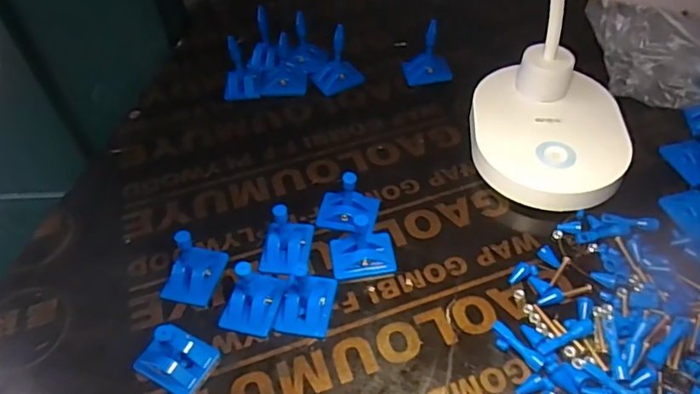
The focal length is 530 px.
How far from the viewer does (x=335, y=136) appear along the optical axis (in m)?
0.474

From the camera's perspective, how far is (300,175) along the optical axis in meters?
0.441

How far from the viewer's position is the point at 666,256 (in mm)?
363

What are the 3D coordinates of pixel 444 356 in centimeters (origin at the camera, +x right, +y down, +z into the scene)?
(5.9, 10.0, 33.1)

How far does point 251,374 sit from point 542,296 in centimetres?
19.5

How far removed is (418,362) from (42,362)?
0.240 metres

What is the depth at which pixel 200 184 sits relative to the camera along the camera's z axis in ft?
1.450

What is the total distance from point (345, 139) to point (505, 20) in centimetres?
23.4

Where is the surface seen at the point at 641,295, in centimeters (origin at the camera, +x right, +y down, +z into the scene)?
(19.1, 6.4, 34.7)

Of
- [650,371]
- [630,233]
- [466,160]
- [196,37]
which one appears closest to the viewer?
[650,371]

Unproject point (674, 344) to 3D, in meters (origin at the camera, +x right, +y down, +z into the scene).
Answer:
(0.199, 0.090, 0.324)

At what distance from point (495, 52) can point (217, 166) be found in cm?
29.7

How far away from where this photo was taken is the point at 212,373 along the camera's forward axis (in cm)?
33.1

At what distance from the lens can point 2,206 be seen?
1055 millimetres

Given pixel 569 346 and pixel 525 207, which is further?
pixel 525 207

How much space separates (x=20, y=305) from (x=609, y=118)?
466mm

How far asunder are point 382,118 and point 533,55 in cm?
13.9

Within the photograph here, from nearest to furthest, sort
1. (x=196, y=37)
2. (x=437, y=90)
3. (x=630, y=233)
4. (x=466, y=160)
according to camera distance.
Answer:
(x=630, y=233) → (x=466, y=160) → (x=437, y=90) → (x=196, y=37)

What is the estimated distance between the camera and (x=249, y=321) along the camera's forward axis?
346 millimetres

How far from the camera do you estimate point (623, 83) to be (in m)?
0.487

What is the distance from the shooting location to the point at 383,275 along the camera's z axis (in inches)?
14.60

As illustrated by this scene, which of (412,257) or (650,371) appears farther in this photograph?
(412,257)

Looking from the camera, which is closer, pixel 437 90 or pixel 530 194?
pixel 530 194
